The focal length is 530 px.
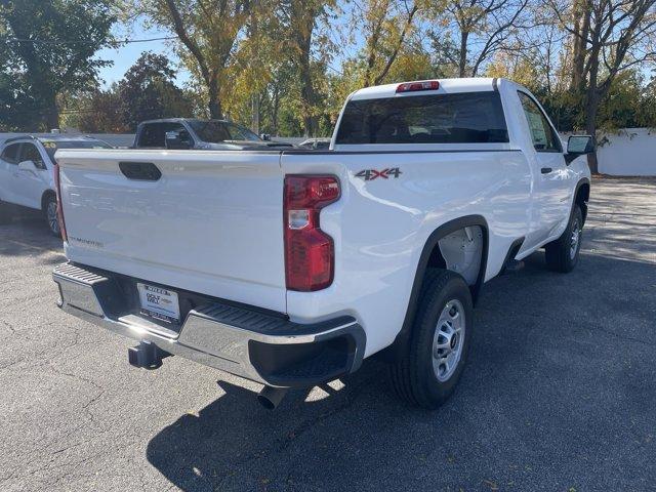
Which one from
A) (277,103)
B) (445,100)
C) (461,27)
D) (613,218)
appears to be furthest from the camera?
(277,103)

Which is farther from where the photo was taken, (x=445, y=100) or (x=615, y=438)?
(x=445, y=100)

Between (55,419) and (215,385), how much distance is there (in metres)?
0.99

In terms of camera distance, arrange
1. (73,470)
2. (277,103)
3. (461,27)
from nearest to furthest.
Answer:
(73,470) → (461,27) → (277,103)

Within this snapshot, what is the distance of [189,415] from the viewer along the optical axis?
10.8ft

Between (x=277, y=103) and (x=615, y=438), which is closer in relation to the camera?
(x=615, y=438)

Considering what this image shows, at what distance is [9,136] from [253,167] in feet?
37.8

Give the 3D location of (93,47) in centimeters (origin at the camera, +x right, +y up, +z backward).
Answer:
(-1186, 1004, -2664)

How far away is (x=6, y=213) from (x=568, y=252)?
1059cm

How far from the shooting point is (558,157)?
5.26m

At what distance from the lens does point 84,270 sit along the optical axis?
341 cm

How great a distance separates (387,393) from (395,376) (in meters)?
0.47

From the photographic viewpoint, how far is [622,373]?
3.74m

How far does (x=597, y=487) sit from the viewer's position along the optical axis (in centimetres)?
258

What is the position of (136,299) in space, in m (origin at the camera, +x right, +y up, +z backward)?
(-1.14, -0.32, -3.14)

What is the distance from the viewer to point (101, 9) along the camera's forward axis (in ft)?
87.2

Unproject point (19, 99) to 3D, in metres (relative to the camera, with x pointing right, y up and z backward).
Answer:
(-14.94, 7.08, -25.52)

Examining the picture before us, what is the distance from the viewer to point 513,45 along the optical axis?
20.5 m

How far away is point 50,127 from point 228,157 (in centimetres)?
2884

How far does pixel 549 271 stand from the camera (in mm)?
6445

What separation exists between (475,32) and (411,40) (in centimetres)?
388

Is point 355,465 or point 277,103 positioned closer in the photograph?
point 355,465

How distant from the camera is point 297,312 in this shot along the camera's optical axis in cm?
235
